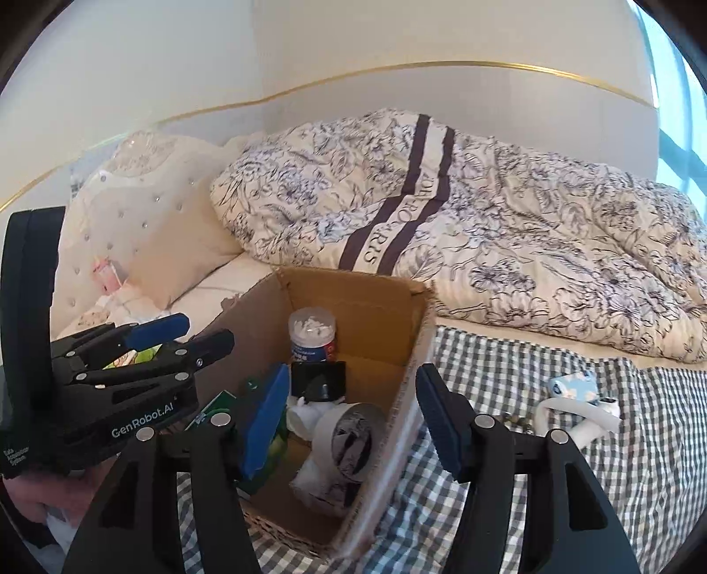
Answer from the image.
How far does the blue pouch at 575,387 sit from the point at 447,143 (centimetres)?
They're about 73.0 centimetres apart.
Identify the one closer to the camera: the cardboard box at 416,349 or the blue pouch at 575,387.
The cardboard box is nearer the lens.
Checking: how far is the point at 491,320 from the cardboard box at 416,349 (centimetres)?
Approximately 26.8 centimetres.
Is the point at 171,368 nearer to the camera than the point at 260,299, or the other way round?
It's the point at 171,368.
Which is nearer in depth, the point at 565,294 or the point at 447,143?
Should be the point at 565,294.
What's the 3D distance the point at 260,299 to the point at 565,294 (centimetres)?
Straight line: 47.7 centimetres.
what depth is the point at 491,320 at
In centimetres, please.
That's 41.9 centimetres.
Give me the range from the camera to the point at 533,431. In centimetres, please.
Approximately 25.9 centimetres.
